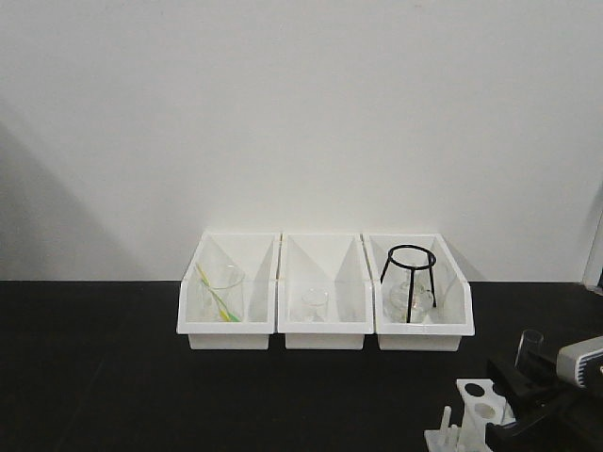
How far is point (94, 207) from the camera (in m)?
0.908
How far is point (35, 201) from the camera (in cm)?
89.5
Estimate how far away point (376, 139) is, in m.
0.842
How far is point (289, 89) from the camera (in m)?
0.810
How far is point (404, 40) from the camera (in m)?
0.776
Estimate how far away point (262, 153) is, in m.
0.857
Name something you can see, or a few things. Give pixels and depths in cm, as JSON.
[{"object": "black wire tripod stand", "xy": [411, 257], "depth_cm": 92.0}, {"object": "clear glass flask", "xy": [398, 284], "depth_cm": 94.7}, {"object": "yellow green plastic dropper", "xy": [225, 312], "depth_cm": 84.6}, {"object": "small clear glass beaker", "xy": [314, 300], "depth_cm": 88.4}]
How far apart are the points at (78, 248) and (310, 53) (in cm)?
59.8
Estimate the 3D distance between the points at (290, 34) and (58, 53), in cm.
39.3
